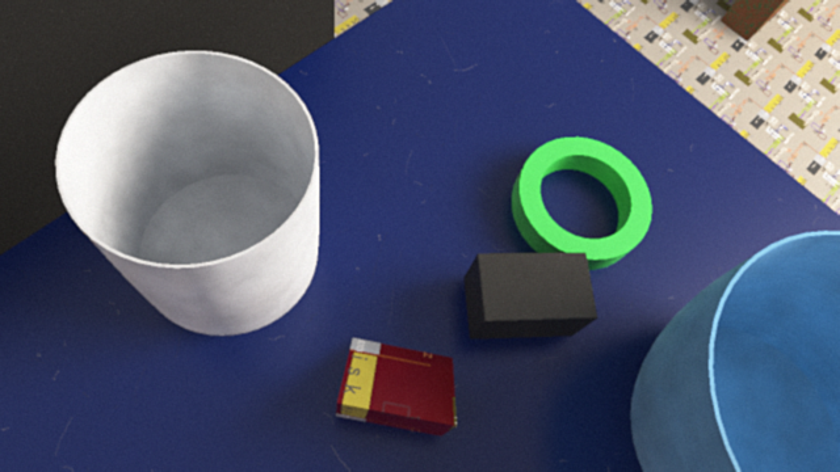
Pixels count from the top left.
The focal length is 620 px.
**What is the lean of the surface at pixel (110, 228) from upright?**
1 degree

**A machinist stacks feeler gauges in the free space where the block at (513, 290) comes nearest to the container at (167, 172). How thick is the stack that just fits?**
11 centimeters

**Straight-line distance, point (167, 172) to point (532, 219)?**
27 centimeters

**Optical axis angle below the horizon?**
65 degrees

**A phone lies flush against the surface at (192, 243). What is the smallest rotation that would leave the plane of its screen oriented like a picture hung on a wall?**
90 degrees

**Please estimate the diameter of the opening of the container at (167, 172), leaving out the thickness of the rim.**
13 centimeters

